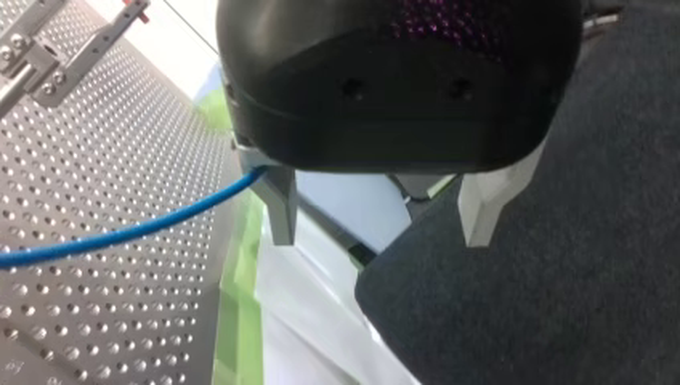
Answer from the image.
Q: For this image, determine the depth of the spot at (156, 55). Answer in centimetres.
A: 84.3 centimetres
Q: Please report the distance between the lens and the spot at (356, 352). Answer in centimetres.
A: 64.7 centimetres
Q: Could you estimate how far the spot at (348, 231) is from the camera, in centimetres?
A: 99.0 centimetres
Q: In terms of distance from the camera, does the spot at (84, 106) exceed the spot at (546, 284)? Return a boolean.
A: False
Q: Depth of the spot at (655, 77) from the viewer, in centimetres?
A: 79.6 centimetres
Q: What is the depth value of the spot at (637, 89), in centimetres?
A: 80.2 centimetres
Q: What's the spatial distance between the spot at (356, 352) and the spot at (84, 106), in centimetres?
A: 43.2 centimetres
